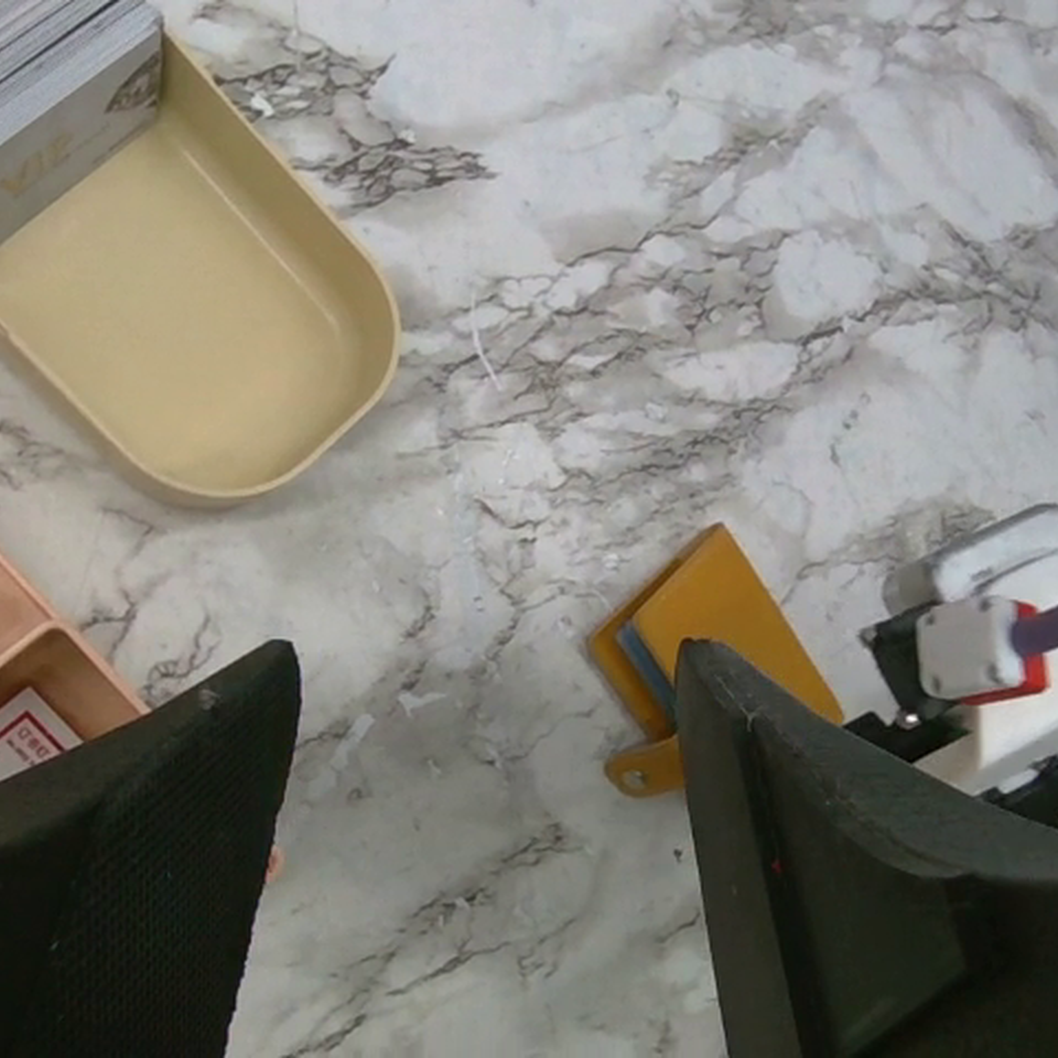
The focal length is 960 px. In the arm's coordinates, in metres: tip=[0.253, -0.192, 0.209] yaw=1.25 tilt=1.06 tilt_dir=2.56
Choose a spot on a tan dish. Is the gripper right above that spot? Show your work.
Tan dish: pixel (184, 303)
Spot straight below the gripper: (258, 663)
Offset right in the image ≈ -0.031 m
Offset up in the image ≈ 0.121 m
Image right, in the arm's axes = (cos(yaw), sin(yaw)) = (cos(1.25), sin(1.25)) = (0.315, 0.949)
Image up, in the arm's axes = (-sin(yaw), cos(yaw)) = (-0.949, 0.315)
Move = offset right × image right + offset up × image up = -0.031 × (0.315, 0.949) + 0.121 × (-0.949, 0.315) = (-0.125, 0.009) m
Target = tip + move = (0.253, -0.192) + (-0.125, 0.009) = (0.128, -0.183) m
Distance to move = √((-0.125)² + 0.009²) = 0.125 m
Lined up (within 0.02 m)? 0.125 ≥ 0.02, so no
